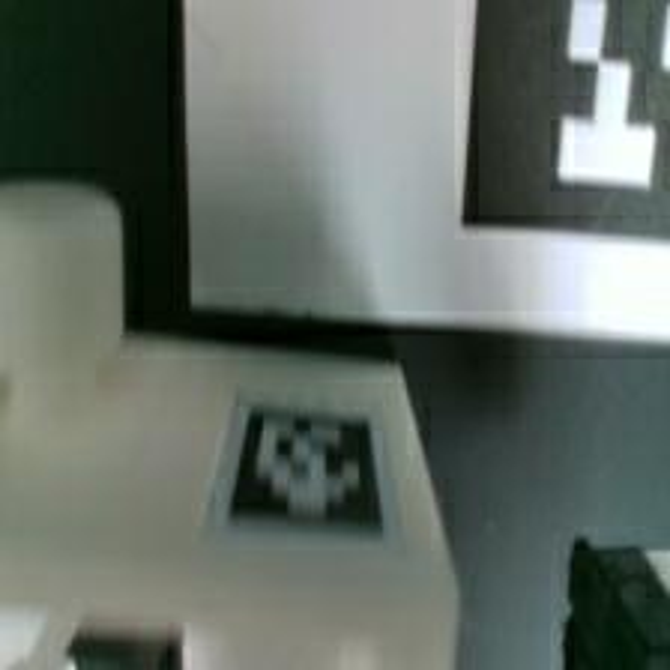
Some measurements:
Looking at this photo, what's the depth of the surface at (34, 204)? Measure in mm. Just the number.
66

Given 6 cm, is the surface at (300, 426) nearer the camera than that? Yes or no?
No

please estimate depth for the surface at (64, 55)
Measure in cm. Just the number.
9

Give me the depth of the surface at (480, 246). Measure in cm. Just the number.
9

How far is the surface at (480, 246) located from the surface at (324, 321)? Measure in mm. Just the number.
32

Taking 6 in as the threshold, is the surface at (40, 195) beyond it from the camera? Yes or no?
No

